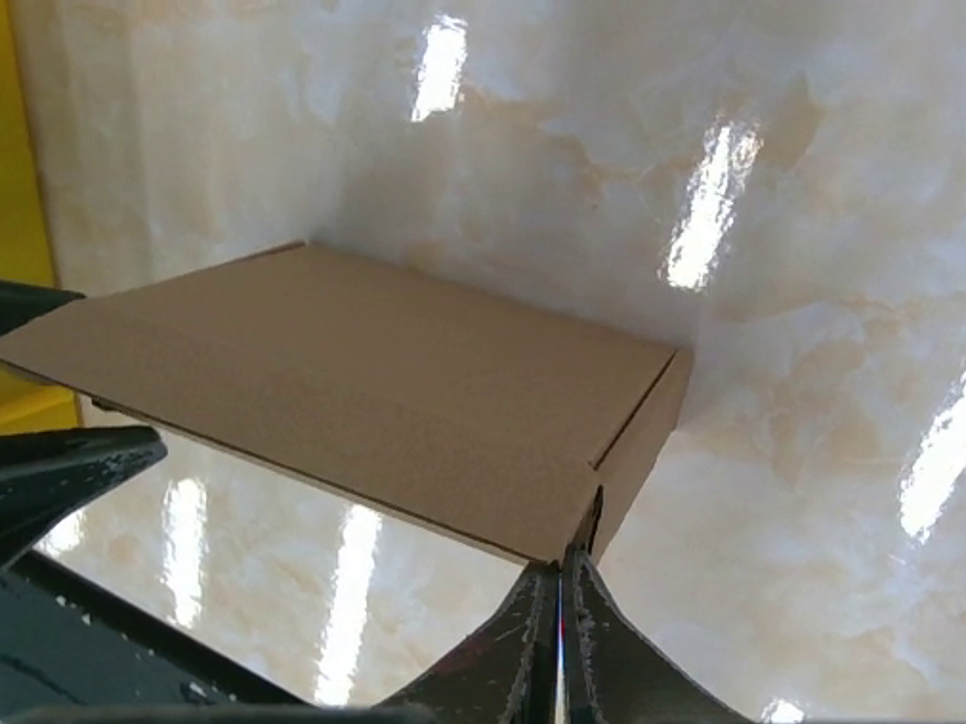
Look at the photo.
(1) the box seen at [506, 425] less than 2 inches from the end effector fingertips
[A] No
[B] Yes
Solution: B
